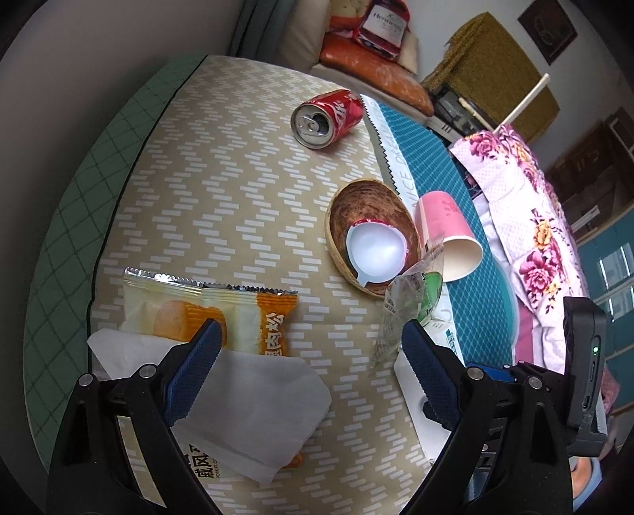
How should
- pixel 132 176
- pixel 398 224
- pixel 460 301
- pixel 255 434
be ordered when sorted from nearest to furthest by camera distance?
pixel 255 434 < pixel 132 176 < pixel 398 224 < pixel 460 301

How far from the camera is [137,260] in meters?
0.144

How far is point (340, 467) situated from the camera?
0.440 ft

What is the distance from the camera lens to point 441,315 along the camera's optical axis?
0.758ft

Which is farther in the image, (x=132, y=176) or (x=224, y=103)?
(x=224, y=103)

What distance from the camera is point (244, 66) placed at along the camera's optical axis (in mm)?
298

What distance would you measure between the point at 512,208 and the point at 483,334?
1.679 ft

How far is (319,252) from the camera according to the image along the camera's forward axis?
8.06 inches

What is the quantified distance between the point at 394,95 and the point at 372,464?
48.00 inches

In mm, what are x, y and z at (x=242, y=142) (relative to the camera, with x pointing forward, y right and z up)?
(225, -70, 119)

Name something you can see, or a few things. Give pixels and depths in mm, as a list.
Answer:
- red soda can (327, 118): 219 mm

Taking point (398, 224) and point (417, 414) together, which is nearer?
point (417, 414)

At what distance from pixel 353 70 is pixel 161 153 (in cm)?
98.2

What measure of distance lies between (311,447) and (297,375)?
0.209 feet

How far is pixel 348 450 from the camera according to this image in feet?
0.467

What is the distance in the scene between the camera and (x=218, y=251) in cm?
17.2

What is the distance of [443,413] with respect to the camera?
0.063 m

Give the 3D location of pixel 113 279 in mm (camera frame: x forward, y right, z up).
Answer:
(131, -140, -15)
